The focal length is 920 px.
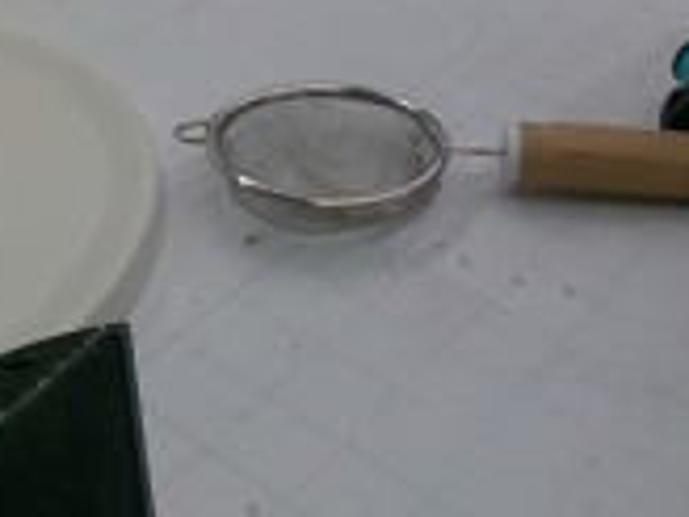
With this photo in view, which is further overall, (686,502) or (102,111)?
(102,111)

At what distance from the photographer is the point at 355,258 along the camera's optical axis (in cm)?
25.8

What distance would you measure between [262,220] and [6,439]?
0.196 meters

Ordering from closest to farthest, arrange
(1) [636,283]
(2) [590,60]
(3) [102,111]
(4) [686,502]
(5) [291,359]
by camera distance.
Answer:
(4) [686,502] → (5) [291,359] → (1) [636,283] → (3) [102,111] → (2) [590,60]

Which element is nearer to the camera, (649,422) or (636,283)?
(649,422)

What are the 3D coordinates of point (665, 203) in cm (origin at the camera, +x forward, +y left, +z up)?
(28.0, -10.2, 1.8)

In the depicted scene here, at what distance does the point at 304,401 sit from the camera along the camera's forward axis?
218 millimetres

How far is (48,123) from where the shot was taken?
290mm

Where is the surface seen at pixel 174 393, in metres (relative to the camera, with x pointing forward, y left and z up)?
(0.221, 0.039, -0.032)

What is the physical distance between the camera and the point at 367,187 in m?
0.282

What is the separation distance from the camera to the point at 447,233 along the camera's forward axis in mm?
267

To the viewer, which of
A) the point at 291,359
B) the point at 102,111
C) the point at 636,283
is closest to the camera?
the point at 291,359

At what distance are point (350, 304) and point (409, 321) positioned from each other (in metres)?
0.016

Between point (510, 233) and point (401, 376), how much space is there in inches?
2.61

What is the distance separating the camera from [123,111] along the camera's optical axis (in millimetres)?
297

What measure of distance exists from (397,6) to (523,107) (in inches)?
3.37

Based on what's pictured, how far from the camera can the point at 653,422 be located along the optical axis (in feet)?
0.693

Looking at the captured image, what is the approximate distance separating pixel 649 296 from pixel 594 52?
0.471 feet

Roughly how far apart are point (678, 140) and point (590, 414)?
0.104 m

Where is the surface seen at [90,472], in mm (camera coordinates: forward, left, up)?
(88, 23, -20)

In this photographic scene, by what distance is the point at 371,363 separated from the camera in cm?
22.8

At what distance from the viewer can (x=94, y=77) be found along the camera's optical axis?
1.017 ft

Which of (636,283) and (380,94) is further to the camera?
(380,94)
